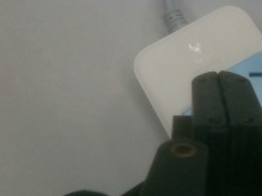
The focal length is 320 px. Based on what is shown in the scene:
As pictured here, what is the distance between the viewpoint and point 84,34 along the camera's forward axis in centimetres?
21.0

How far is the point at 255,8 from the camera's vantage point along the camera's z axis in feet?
0.632

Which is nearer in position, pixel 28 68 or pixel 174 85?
pixel 174 85

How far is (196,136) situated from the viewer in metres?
0.082

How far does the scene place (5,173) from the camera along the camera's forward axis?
0.200m

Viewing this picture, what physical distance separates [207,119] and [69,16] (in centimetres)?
15.5

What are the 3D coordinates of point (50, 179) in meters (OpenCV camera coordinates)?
(-0.044, 0.046, 0.195)

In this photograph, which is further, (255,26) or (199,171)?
(255,26)

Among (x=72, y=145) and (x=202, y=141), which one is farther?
(x=72, y=145)

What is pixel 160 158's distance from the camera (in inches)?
2.78

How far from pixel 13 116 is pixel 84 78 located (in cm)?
4.7

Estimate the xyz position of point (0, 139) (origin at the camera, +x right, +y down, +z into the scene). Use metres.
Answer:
(-0.074, 0.024, 0.205)

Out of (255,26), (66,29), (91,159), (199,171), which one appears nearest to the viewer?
(199,171)

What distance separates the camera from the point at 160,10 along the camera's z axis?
8.05 inches

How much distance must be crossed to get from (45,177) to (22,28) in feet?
0.314

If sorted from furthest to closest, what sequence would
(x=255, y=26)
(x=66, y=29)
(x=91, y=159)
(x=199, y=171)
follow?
(x=66, y=29)
(x=91, y=159)
(x=255, y=26)
(x=199, y=171)

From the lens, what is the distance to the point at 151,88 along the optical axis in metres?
0.165

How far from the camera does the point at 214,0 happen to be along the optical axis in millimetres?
198

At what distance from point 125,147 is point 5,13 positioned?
120 mm

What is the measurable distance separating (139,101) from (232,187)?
0.385ft

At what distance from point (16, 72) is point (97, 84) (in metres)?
0.051

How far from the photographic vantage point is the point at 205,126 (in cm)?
8.2

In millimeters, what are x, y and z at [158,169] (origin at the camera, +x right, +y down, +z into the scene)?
(6, 15, 67)
